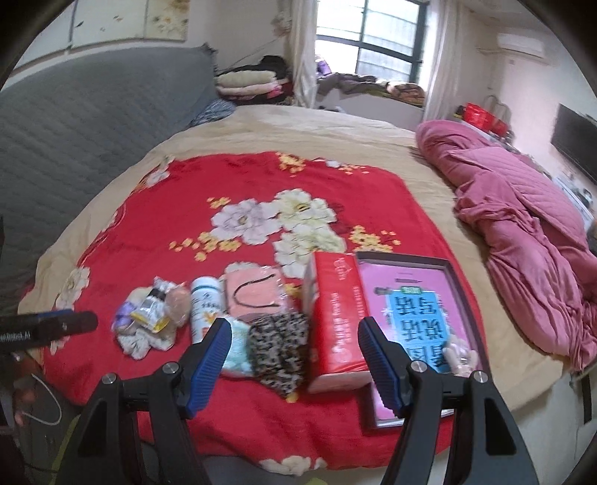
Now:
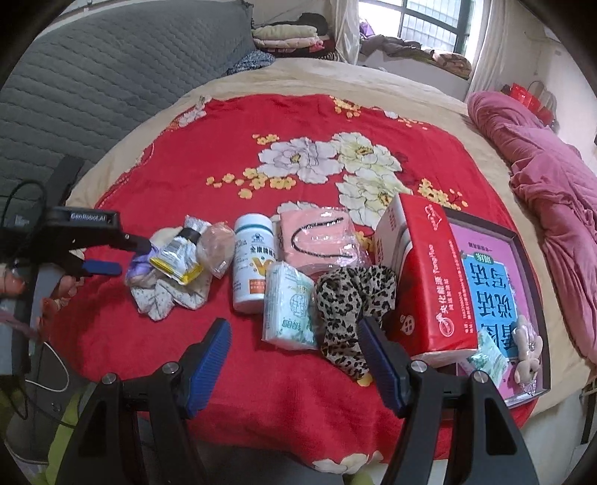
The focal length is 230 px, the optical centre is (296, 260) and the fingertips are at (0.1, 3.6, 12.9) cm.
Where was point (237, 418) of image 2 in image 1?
[199, 425]
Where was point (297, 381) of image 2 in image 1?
[240, 399]
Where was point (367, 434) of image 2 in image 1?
[299, 439]
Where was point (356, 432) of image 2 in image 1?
[290, 438]
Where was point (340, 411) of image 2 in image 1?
[275, 421]
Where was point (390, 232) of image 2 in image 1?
[307, 284]
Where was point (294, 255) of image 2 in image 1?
[235, 307]
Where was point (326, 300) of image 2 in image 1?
[255, 340]
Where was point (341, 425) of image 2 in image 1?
[277, 431]
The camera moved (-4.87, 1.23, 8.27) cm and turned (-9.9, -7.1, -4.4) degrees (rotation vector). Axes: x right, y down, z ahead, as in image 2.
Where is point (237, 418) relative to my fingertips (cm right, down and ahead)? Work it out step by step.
Same point in image 1: (199, 425)
Lens distortion: too large to triangulate
Depth by eye ≈ 15.9 cm
Right of the camera ≈ -5.1 cm
Down from the camera ≈ 13.7 cm
Offset = (right, down, depth) − fingertips = (-5.1, 13.7, 15.9) − (0.1, 3.6, 12.9) = (-5.2, 10.1, 3.0) cm
Would the fingertips close on that exact spot? no
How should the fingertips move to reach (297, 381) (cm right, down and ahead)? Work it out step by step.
Same point in image 1: (240, 399)
Lens distortion: too large to triangulate
Depth by eye ≈ 19.1 cm
Right of the camera ≈ 0.1 cm
Down from the camera ≈ 11.1 cm
Offset = (right, down, depth) − fingertips = (0.1, 11.1, 19.1) − (0.1, 3.6, 12.9) = (0.0, 7.5, 6.2) cm
Would the fingertips close on that exact spot? no
